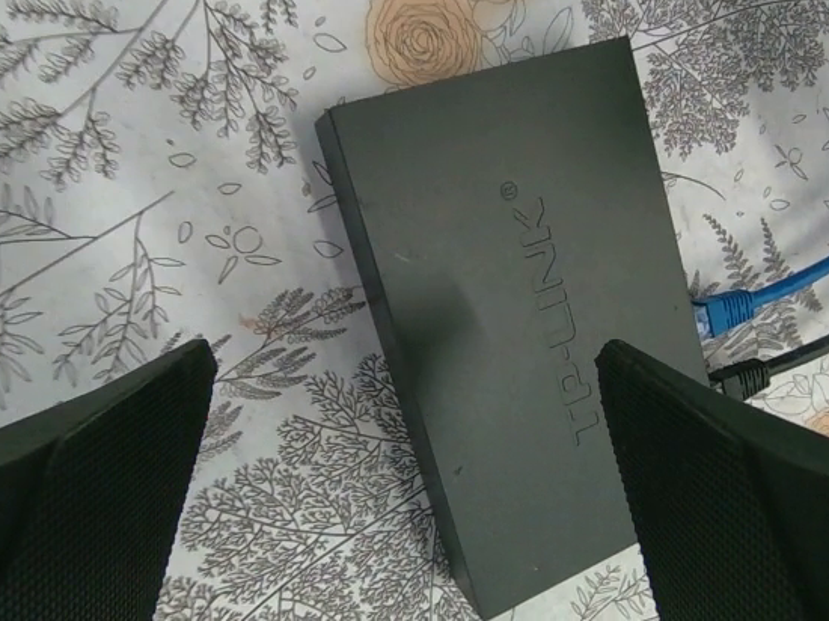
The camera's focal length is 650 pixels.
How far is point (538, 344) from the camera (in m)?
0.20
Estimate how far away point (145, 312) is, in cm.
18.4
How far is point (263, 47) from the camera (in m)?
0.19
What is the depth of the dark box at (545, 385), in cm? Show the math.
True size ≈ 15.6 cm
Opposite edges: (470, 75), (590, 566)
Size in the image = √((590 - 470)² + (566 - 75)²) = 505 px
Depth = focal length · true size / size in the image = 650 · 15.6 / 505 = 20.1 cm
